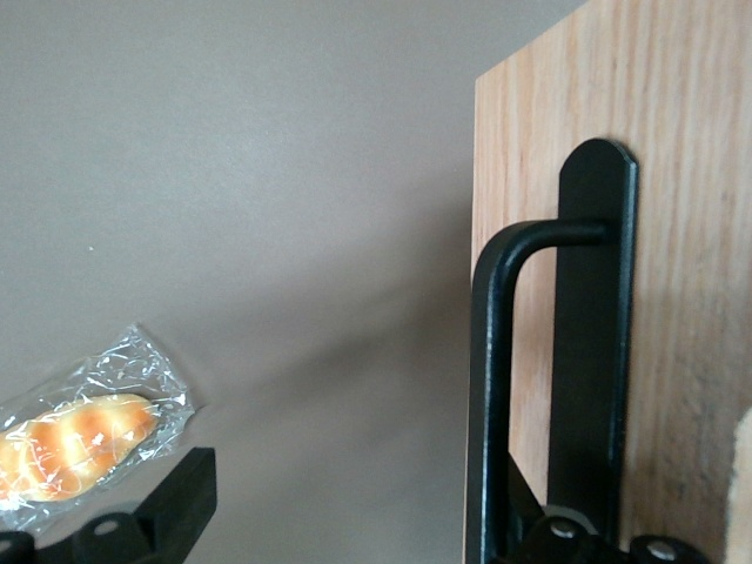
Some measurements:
Measured from the fingertips, the handle seen at <492, 387> is 3 inches away.
